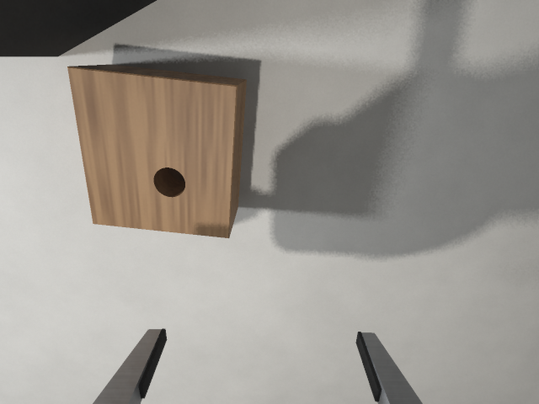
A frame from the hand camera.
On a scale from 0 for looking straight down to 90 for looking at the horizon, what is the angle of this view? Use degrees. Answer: approximately 25 deg
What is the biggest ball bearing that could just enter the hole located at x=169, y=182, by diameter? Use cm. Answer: approximately 1.5 cm
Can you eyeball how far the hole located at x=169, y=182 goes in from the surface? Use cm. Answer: approximately 2.2 cm
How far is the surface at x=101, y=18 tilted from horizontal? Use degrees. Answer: approximately 90 deg
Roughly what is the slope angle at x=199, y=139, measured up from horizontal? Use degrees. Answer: approximately 0 deg
